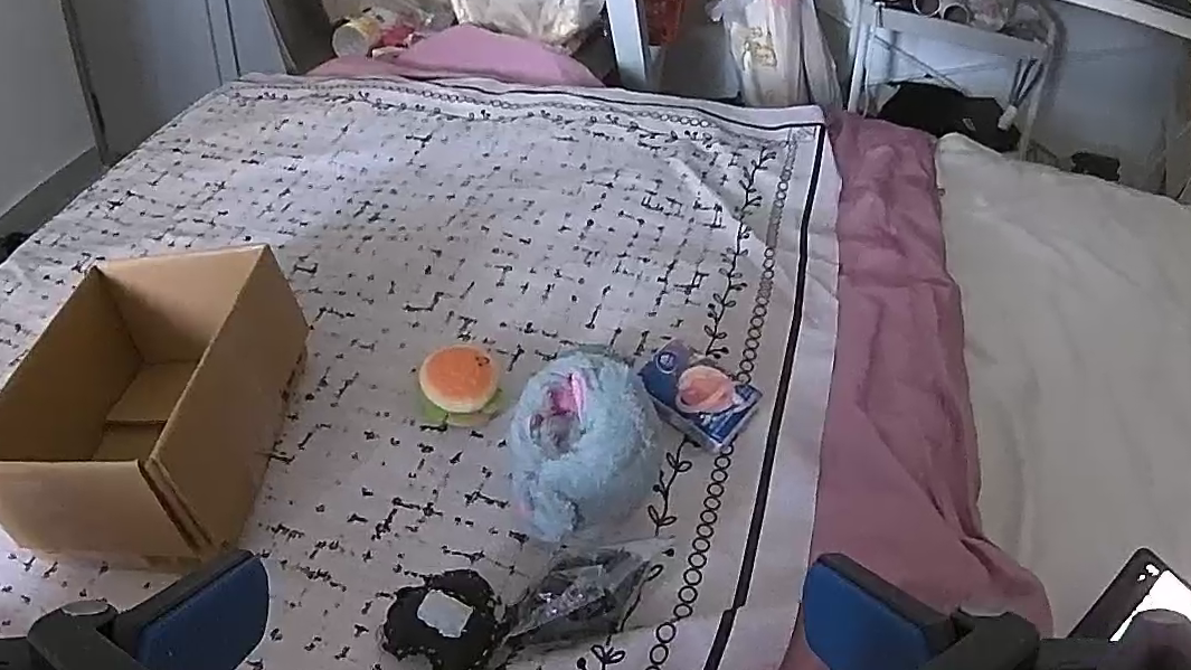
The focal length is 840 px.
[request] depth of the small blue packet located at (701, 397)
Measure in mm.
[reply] That's 515 mm.
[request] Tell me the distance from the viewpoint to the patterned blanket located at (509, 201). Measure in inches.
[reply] Maybe 28.7 in.
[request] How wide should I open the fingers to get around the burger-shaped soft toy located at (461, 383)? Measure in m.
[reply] Probably around 0.050 m.
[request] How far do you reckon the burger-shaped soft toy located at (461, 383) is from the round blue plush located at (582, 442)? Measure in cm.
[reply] They're about 10.6 cm apart.
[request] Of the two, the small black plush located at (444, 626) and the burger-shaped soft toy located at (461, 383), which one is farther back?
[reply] The burger-shaped soft toy, it's more distant.
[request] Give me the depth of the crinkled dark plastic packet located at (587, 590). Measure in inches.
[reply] I'd say 14.8 in.
